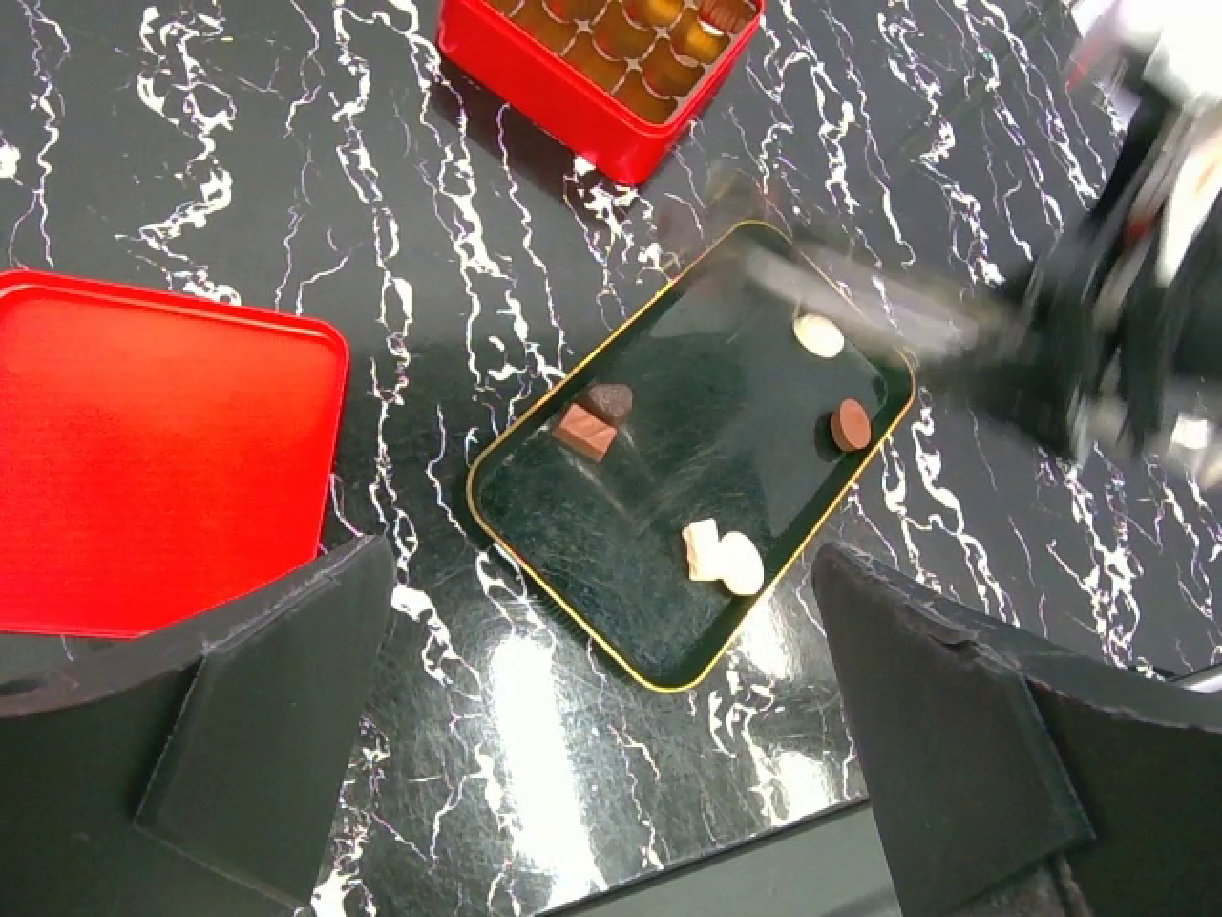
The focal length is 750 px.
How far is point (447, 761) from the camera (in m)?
0.396
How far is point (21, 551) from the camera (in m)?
0.361
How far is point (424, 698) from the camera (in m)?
0.402
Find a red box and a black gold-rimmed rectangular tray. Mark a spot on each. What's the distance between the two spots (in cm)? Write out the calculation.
Red box: pixel (482, 39), depth: about 49.6 cm
Black gold-rimmed rectangular tray: pixel (722, 440), depth: about 50.2 cm
Gap across the image: about 31.5 cm
Depth gap = 50.2 - 49.6 = 0.6 cm
Straight-line distance = sqrt(gap across the image^2 + depth gap^2) = sqrt(31.5^2 + 0.6^2) = 31.5 cm
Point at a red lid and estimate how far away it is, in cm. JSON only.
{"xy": [172, 421], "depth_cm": 40.0}
